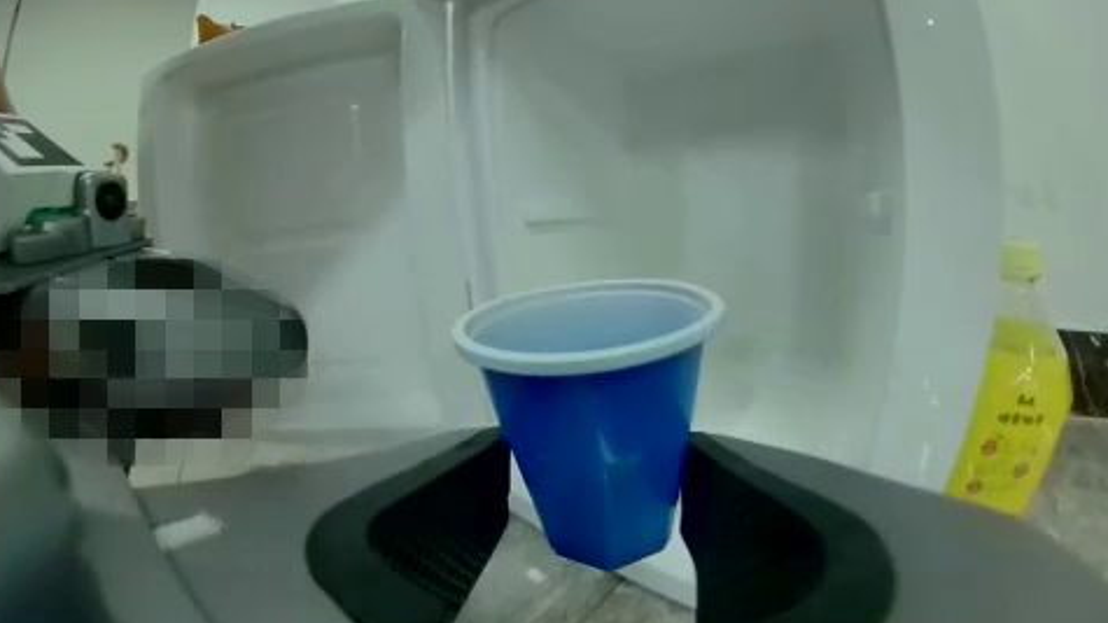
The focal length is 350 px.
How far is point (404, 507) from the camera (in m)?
0.052
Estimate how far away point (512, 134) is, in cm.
24.7
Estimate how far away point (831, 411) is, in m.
0.215
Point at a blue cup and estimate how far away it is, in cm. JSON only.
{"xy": [591, 369], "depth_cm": 6.4}
